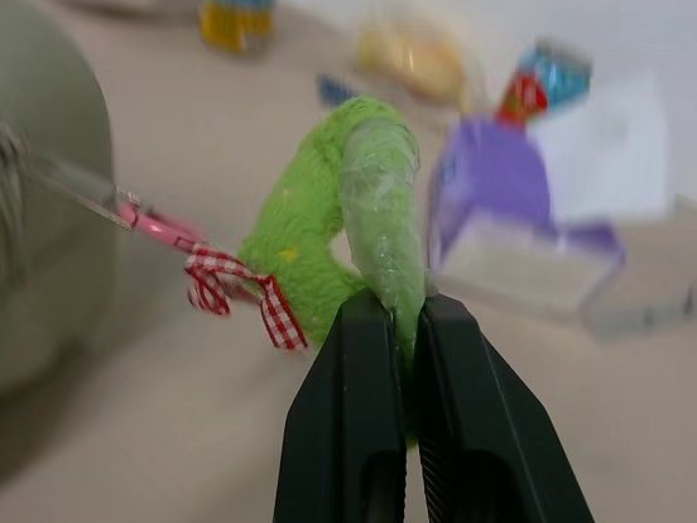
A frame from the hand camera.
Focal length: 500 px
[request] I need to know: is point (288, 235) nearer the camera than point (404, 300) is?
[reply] nope
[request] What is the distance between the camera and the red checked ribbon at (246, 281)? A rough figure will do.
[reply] It's about 0.13m away.
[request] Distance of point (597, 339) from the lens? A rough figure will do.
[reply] 0.30m.
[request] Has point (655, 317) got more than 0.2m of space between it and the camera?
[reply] yep
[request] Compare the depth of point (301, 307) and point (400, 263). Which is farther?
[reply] point (301, 307)
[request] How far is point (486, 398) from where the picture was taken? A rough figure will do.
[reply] The camera is 0.07m from point (486, 398).
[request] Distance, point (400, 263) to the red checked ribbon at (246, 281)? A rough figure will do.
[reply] The distance is about 0.05m.
